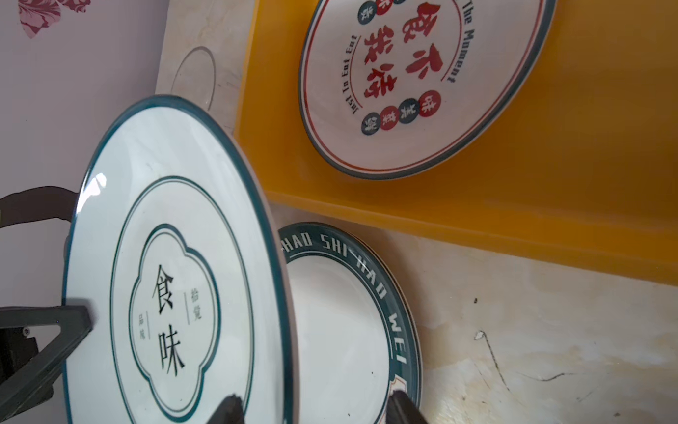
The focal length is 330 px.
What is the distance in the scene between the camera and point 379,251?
275 mm

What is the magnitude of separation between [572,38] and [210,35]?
43.5cm

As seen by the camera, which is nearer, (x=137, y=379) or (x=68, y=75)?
(x=137, y=379)

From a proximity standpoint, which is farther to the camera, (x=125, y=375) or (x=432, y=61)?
(x=432, y=61)

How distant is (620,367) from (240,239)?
8.18 inches

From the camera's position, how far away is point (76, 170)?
543 mm

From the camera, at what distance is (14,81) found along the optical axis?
18.43 inches

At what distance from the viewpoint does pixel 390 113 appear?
0.872ft

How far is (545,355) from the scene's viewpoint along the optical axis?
0.203 m

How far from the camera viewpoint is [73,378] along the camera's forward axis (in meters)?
0.194

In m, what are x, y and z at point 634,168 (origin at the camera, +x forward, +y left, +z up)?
(0.188, -0.154, 0.021)

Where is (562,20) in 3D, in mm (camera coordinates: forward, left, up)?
(211, -132, 106)

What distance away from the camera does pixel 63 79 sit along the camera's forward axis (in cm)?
51.2

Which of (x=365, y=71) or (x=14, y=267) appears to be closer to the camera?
(x=365, y=71)

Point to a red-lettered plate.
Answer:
(416, 59)

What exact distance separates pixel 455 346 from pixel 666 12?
208 millimetres

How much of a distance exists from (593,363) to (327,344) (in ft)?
0.572

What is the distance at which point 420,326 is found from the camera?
24.9cm
